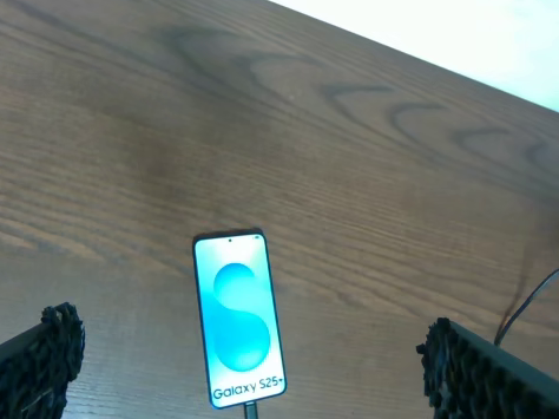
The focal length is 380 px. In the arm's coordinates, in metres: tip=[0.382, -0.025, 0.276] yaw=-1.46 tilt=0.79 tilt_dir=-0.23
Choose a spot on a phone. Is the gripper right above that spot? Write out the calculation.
Phone: pixel (239, 319)
Spot straight below the gripper: (154, 321)
Offset right in the picture ≈ 0.079 m
Offset up in the picture ≈ 0.003 m
Picture right, in the arm's axes = (cos(yaw), sin(yaw)) = (cos(-1.46), sin(-1.46)) = (0.111, -0.994)
Picture up, in the arm's axes = (-sin(yaw), cos(yaw)) = (0.994, 0.111)
Move = offset right × picture right + offset up × picture up = 0.079 × (0.111, -0.994) + 0.003 × (0.994, 0.111) = (0.012, -0.078) m
Target = tip + move = (0.382, -0.025) + (0.012, -0.078) = (0.394, -0.103) m
Length of the move = √(0.012² + (-0.078)²) = 0.079 m
Lined up (within 0.02 m)? 0.079 ≥ 0.02, so no
